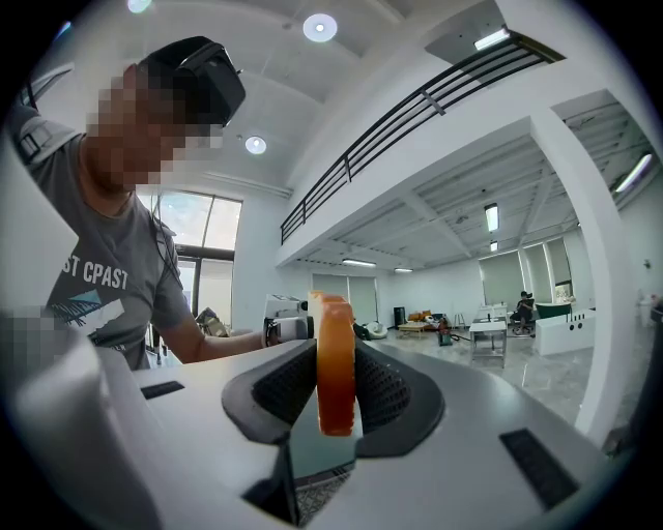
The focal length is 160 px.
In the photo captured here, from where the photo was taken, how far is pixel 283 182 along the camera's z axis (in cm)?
470.8

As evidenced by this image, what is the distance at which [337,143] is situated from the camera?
2.77 metres

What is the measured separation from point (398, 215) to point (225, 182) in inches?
196.77

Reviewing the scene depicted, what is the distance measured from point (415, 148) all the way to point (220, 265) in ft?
15.54

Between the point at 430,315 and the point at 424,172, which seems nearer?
the point at 424,172

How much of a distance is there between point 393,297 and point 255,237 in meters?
6.49

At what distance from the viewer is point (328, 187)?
262.0 centimetres

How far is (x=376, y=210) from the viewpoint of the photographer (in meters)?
2.27

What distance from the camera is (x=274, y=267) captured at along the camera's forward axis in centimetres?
436.8

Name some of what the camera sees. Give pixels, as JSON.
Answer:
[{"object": "slice", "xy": [334, 362]}]

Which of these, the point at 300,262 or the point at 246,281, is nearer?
the point at 246,281

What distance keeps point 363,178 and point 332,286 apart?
430.8cm

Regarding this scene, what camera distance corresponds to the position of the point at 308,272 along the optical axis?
497.3 cm

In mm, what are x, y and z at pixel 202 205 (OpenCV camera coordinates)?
(-3760, -1774, 3653)

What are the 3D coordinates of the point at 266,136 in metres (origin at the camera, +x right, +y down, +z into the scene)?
(-1.771, -3.588, 3.402)

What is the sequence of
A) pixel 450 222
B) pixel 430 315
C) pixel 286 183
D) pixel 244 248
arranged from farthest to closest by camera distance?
pixel 430 315 → pixel 286 183 → pixel 244 248 → pixel 450 222

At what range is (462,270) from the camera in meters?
5.03

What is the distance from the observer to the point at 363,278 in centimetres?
661.0
